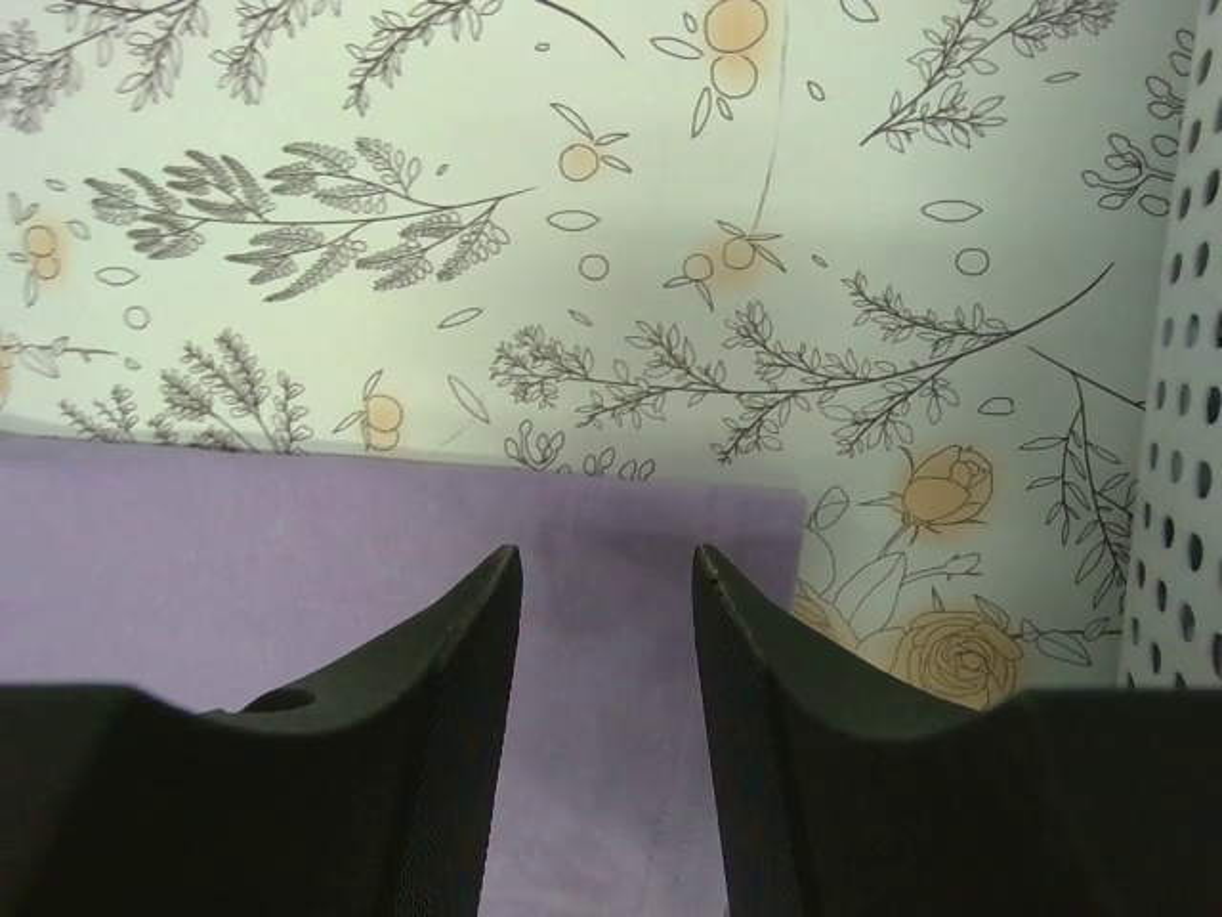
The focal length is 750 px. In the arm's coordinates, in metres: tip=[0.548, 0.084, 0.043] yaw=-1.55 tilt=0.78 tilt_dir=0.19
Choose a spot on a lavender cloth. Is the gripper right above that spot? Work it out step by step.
Lavender cloth: pixel (201, 577)
Spot straight below the gripper: (624, 539)
Offset right in the picture ≈ -0.111 m
Offset up in the picture ≈ -0.014 m
Picture right, in the arm's axes = (cos(yaw), sin(yaw)) = (cos(-1.55), sin(-1.55)) = (0.021, -1.000)
Picture up, in the arm's axes = (-sin(yaw), cos(yaw)) = (1.000, 0.021)
Move = offset right × picture right + offset up × picture up = -0.111 × (0.021, -1.000) + (-0.014) × (1.000, 0.021) = (-0.016, 0.111) m
Goal = tip + move = (0.548, 0.084) + (-0.016, 0.111) = (0.532, 0.195) m
Length of the move = √((-0.016)² + 0.111²) = 0.112 m
Lined up (within 0.02 m)? 0.112 ≥ 0.02, so no
